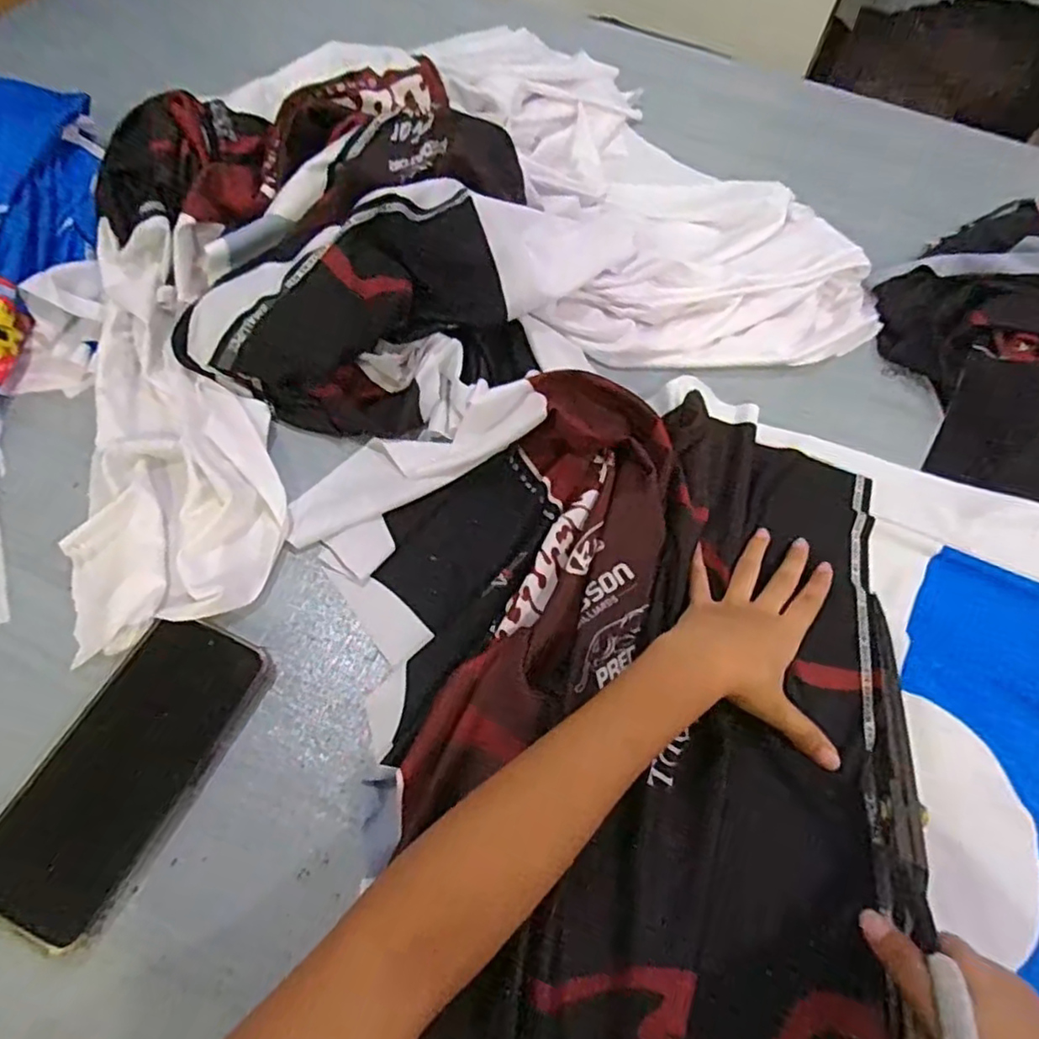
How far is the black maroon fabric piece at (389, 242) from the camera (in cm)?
53.6
